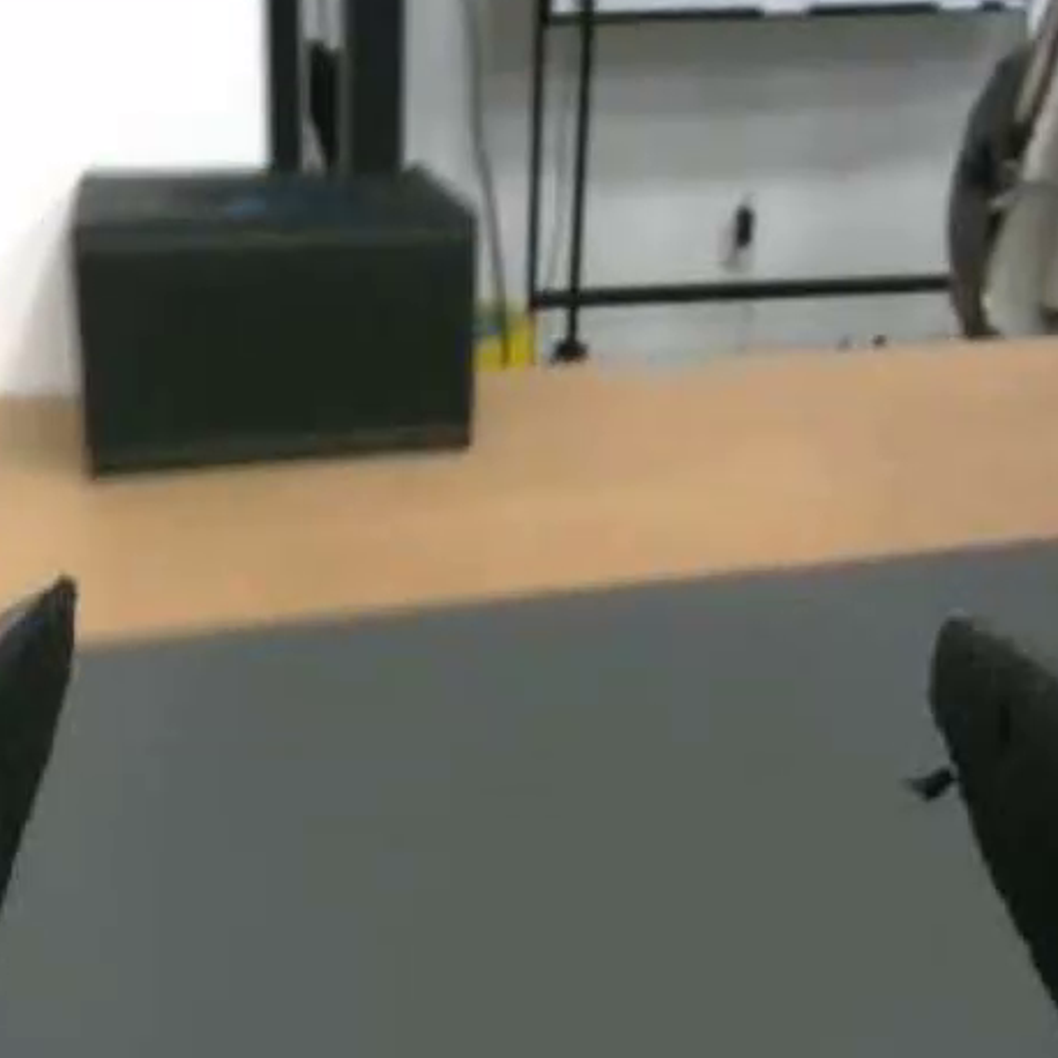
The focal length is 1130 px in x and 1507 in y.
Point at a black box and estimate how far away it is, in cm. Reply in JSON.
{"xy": [271, 317], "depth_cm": 56.1}
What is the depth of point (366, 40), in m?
0.783
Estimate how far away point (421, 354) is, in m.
0.585
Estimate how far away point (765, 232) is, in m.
3.103
